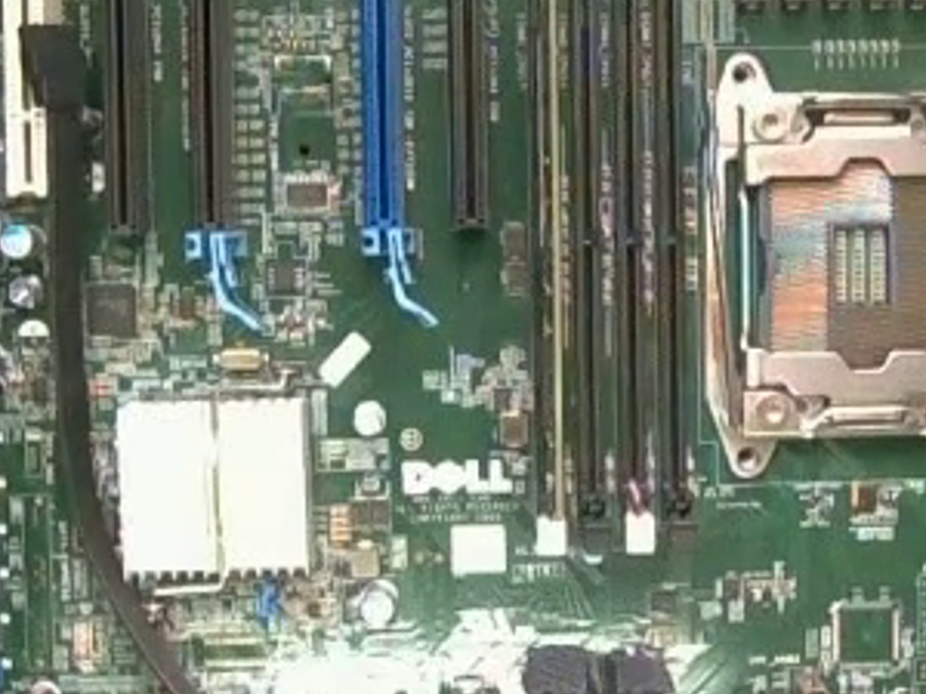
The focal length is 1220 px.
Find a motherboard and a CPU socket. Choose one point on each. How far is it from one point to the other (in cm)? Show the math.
Motherboard: at (584, 272), depth ≈ 29.8 cm
CPU socket: at (859, 211), depth ≈ 29.9 cm
Gap across the image ≈ 6.9 cm
Depth gap = 29.9 - 29.8 = 0.1 cm
Straight-line distance = sqrt(gap across the image^2 + depth gap^2) = sqrt(6.9^2 + 0.1^2) = 6.9 cm
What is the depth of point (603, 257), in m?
0.299
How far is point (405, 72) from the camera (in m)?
0.297
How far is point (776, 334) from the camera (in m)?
0.299
